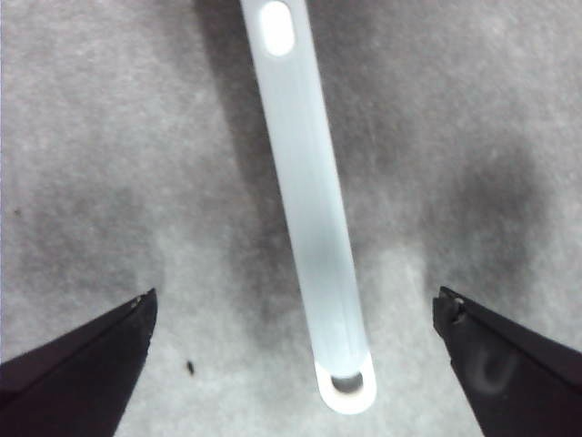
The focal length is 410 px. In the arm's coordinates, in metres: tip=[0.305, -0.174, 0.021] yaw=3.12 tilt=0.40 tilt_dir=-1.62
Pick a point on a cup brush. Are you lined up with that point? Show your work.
Cup brush: at (309, 219)
Going straight down, the gripper lands at: (297, 302)
Error right in the picture ≈ 0.004 m
Error up in the picture ≈ 0.026 m
Picture right, in the arm's axes = (cos(yaw), sin(yaw)) = (cos(3.12), sin(3.12)) = (-1.000, 0.022)
Picture up, in the arm's axes = (-sin(yaw), cos(yaw)) = (-0.022, -1.000)
Move = error right × picture right + error up × picture up = 0.004 × (-1.000, 0.022) + 0.026 × (-0.022, -1.000) = (-0.005, -0.026) m
New position = tip + move = (0.305, -0.174) + (-0.005, -0.026) = (0.300, -0.200) m
Length of the move = √((-0.005)² + (-0.026)²) = 0.026 m
Lined up (within 0.02 m)? 0.026 ≥ 0.02, so no
